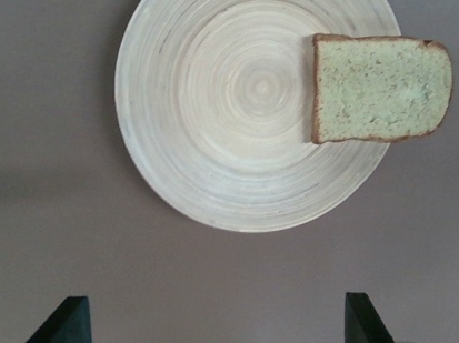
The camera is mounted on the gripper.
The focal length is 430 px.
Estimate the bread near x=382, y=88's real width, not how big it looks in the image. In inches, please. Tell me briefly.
The bread near x=382, y=88 is roughly 5.5 in across.
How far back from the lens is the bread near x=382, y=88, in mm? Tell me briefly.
The bread near x=382, y=88 appears at a camera distance of 443 mm.
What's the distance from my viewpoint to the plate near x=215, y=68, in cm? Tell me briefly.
The camera sees the plate near x=215, y=68 at a depth of 43.4 cm.
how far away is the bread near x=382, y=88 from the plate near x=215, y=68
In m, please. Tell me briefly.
The distance separating the plate near x=215, y=68 and the bread near x=382, y=88 is roughly 0.173 m.
